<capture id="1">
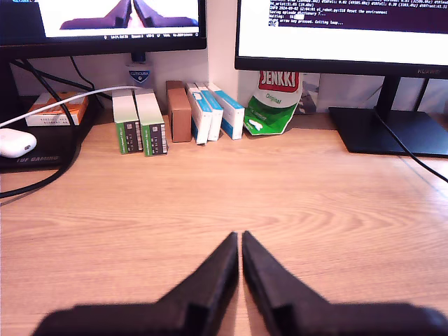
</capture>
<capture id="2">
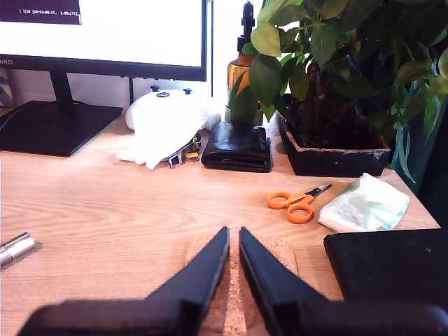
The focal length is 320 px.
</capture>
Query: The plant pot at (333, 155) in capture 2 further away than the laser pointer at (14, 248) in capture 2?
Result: Yes.
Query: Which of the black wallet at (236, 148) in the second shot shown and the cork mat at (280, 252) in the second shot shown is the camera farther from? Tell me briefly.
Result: It's the black wallet.
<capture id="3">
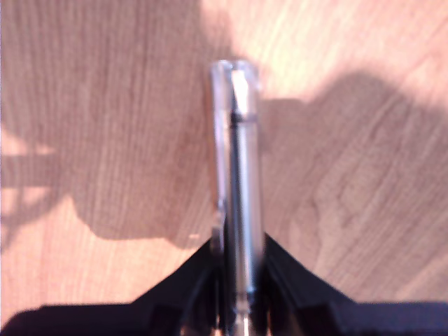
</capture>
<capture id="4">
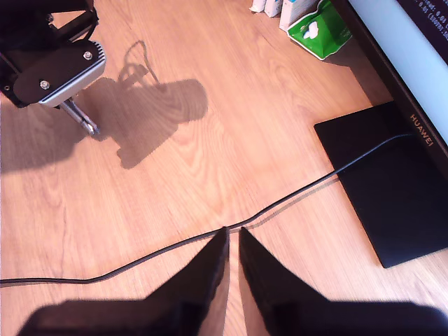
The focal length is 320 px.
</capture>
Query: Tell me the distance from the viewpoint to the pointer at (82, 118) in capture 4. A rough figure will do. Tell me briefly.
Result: It's 0.40 metres away.
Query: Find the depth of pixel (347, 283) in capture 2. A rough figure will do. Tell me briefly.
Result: 0.24 metres.
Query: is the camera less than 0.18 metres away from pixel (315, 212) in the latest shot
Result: No.
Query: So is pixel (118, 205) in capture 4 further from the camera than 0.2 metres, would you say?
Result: Yes.
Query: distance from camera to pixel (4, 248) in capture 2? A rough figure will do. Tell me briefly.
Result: It's roughly 0.28 metres from the lens.
